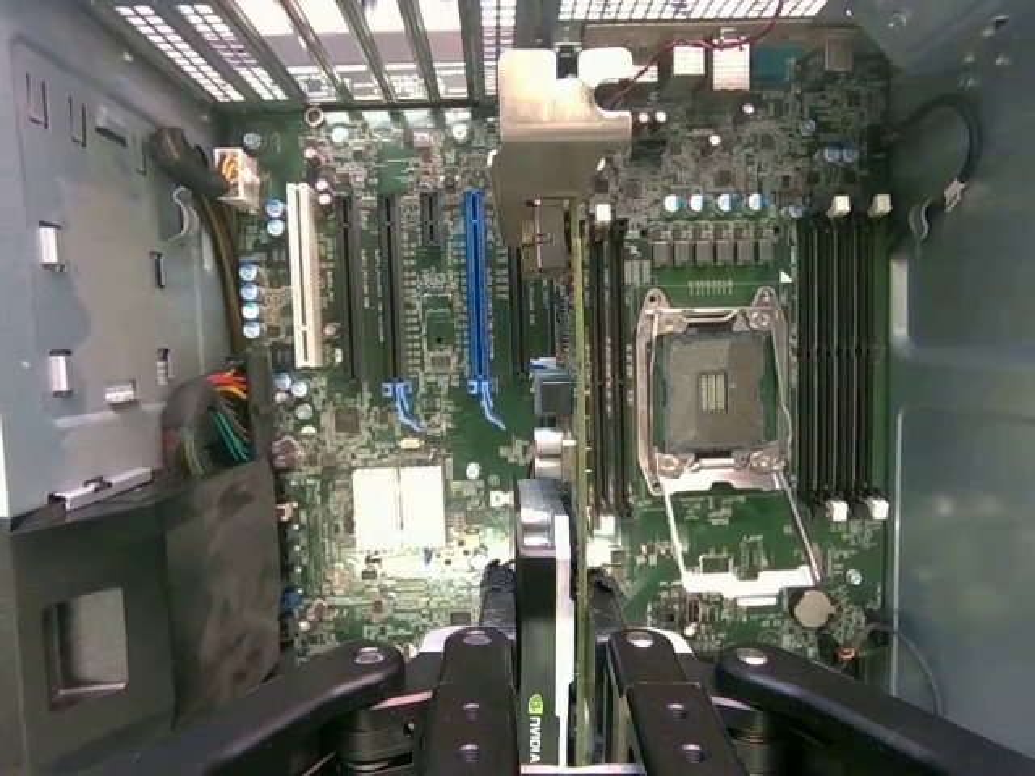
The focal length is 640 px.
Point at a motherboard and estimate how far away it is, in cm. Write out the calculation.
Pixel: (735, 241)
Edges: (272, 359), (885, 354)
Span in the image = sqrt((885 - 272)^2 + (359 - 354)^2) = 613 px
Actual span ≈ 30.5 cm
Depth = focal length * actual span / span in the image = 640 * 30.5 / 613 = 31.8 cm
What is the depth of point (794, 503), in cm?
30.7
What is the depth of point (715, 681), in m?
0.099
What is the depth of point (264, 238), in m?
0.307
